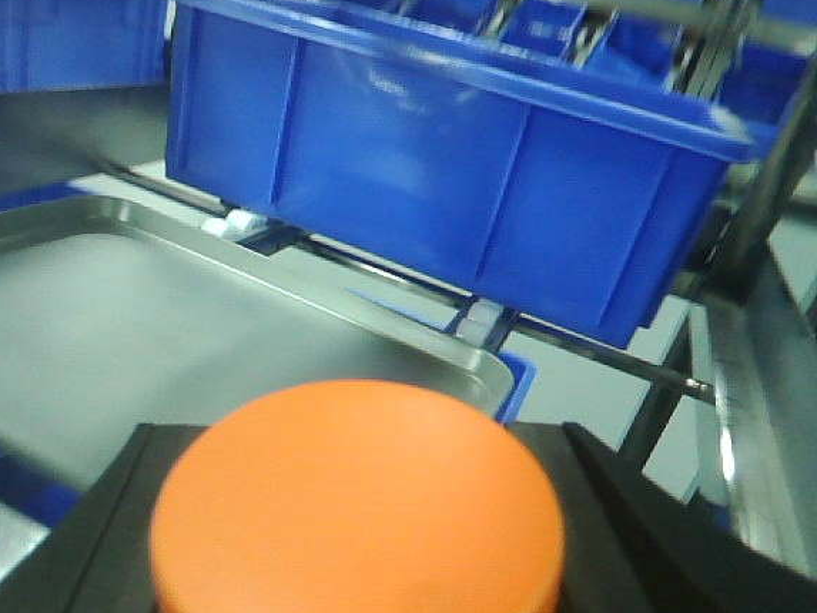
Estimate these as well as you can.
> If the two vertical halves of the frame changed places, would the blue crate seen at x=546, y=187 be found to the right of the centre line?
1. yes
2. no
2. no
> Which side of the photo is the grey metal tray seen at x=67, y=322 on, right or left?
1. left
2. right
1. left
